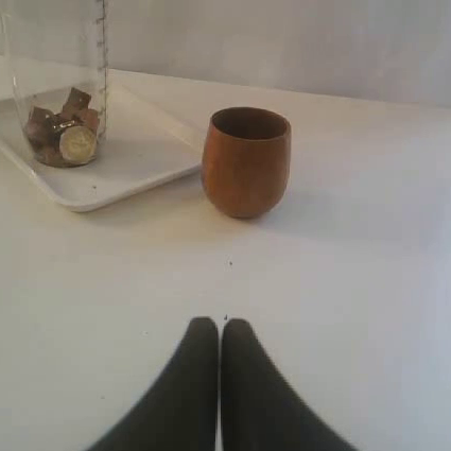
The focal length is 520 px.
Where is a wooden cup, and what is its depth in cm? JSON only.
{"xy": [247, 149], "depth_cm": 39.5}
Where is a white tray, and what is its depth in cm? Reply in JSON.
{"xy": [150, 149], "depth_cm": 53.9}
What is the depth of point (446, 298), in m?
0.379
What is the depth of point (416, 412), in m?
0.297
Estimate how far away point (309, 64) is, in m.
0.700
